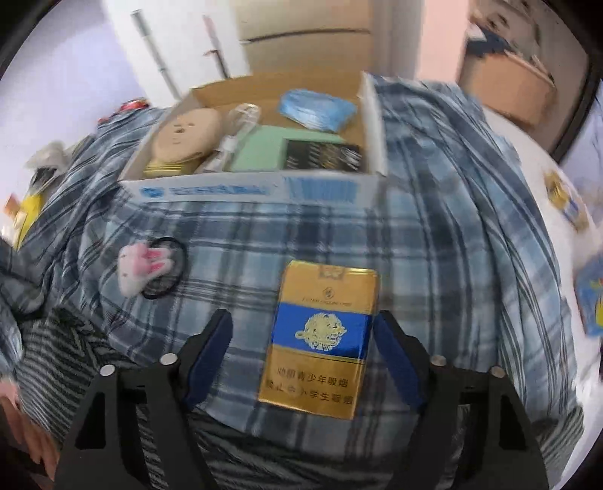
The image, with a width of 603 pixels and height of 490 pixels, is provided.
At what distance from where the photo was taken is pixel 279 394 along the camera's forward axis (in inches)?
3.85

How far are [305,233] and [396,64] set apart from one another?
1428 millimetres

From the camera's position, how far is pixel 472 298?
115 mm

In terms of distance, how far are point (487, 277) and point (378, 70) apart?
1.611 metres

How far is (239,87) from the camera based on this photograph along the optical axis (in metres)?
0.246

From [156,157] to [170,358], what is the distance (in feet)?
0.682

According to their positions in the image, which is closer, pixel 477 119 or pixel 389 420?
pixel 389 420

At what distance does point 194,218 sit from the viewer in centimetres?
18.8

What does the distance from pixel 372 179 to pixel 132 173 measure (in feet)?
0.751

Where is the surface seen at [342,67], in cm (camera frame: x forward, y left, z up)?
(73.6, -17.8, 77.4)

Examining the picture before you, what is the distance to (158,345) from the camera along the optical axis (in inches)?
5.56

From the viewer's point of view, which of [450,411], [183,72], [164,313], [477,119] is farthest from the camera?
[183,72]

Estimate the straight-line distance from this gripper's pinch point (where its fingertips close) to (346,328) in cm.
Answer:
2.9

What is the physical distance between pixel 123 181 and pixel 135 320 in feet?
0.434

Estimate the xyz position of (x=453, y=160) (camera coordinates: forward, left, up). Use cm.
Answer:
(17.3, -14.6, 8.6)

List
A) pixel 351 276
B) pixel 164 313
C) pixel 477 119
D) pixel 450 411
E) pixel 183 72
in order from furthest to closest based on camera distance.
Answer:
pixel 183 72, pixel 477 119, pixel 164 313, pixel 351 276, pixel 450 411

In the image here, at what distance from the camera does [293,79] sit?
0.231 metres

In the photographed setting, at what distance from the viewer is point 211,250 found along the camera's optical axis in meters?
0.171

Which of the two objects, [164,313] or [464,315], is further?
[164,313]

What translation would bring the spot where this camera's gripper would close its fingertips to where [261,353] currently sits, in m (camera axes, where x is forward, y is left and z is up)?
(0.005, 0.026, -0.028)

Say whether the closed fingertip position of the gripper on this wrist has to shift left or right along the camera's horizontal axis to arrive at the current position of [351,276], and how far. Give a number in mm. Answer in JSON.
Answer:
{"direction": "right", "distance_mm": 27}

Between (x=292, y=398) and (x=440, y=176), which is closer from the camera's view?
(x=292, y=398)

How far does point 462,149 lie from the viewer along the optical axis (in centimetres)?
16.7

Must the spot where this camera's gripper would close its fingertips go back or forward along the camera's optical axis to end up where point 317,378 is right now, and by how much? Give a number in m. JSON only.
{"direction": "back", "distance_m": 0.029}

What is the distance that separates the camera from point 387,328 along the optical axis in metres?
0.093

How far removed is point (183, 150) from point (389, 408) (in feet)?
0.850

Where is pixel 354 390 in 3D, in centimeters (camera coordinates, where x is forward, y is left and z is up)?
(9.6, -2.6, -6.7)
